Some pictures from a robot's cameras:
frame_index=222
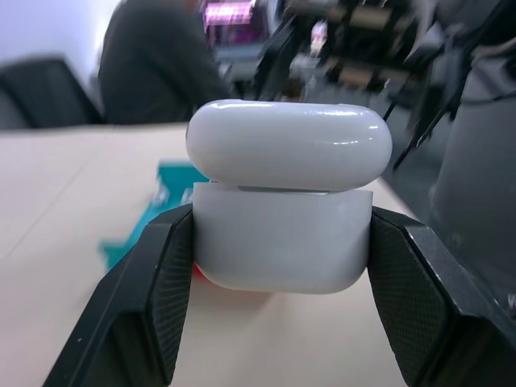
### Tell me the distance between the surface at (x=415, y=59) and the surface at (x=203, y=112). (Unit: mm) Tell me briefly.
About 135 millimeters.

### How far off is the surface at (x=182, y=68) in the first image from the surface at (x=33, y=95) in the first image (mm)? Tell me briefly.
Close to 404 millimeters.

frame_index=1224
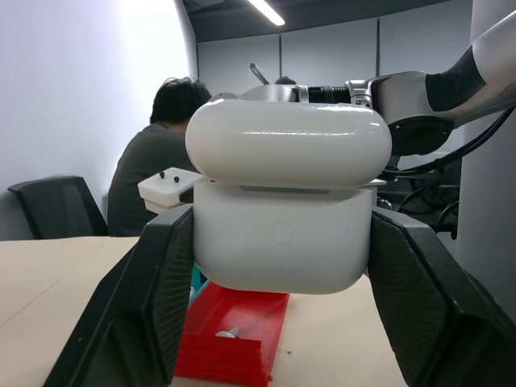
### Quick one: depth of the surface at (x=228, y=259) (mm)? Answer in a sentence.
That's 86 millimeters.

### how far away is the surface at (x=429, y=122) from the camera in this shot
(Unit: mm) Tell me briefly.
291 millimeters from the camera.

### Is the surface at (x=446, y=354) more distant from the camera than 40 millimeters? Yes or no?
yes

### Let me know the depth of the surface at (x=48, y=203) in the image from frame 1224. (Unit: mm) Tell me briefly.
Somewhere near 921 millimeters.

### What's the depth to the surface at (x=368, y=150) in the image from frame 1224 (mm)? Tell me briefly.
Depth: 75 millimeters.

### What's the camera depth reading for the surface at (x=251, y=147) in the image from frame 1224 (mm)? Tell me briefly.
77 millimeters, roughly.

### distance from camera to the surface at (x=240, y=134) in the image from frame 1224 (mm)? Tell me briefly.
77 millimeters, roughly.

